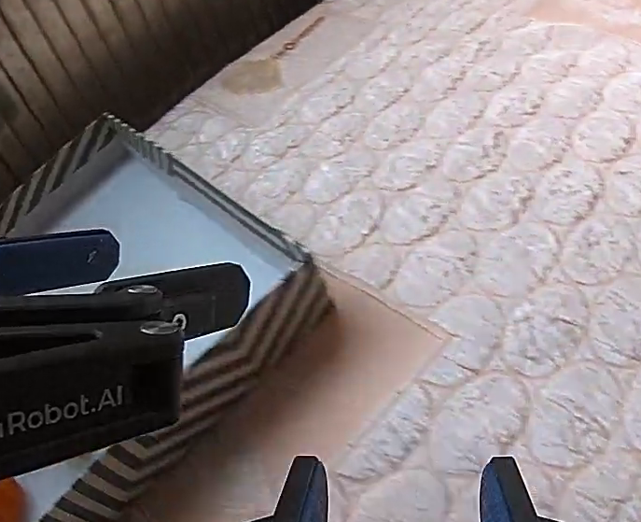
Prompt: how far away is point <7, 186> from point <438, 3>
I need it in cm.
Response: 38.4 centimeters

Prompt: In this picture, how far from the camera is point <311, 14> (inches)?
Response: 17.8 inches

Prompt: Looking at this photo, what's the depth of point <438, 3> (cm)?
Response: 40.6 centimeters

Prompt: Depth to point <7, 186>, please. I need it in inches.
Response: 17.7 inches

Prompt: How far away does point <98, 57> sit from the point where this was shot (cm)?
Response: 46.7 centimeters

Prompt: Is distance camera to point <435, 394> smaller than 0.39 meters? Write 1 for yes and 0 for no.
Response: 1

